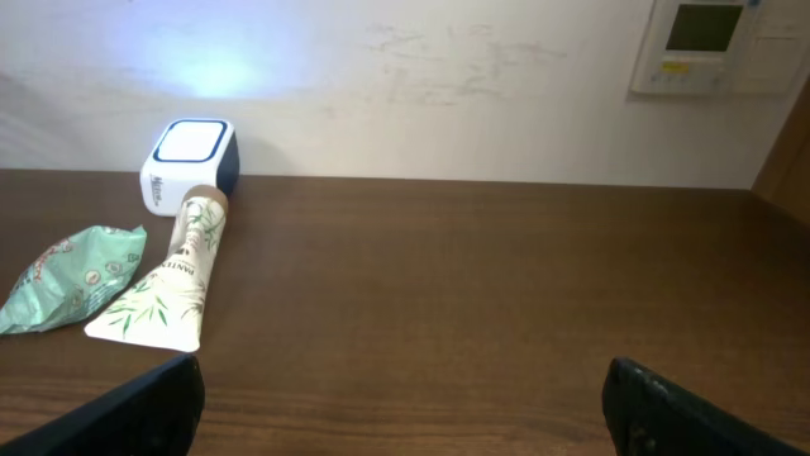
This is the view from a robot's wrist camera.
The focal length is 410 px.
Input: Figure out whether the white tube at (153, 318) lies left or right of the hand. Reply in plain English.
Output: From the hand's current position, the white tube at (153, 318) is to the left.
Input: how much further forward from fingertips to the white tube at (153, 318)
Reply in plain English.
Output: In the gripper's forward direction, the gap from the tips to the white tube at (153, 318) measures 17.9cm.
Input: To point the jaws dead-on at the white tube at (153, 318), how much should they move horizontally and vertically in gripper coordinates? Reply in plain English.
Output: To line the gripper up with the white tube at (153, 318) in its own frame, it should move 18.9cm left and 12.1cm down.
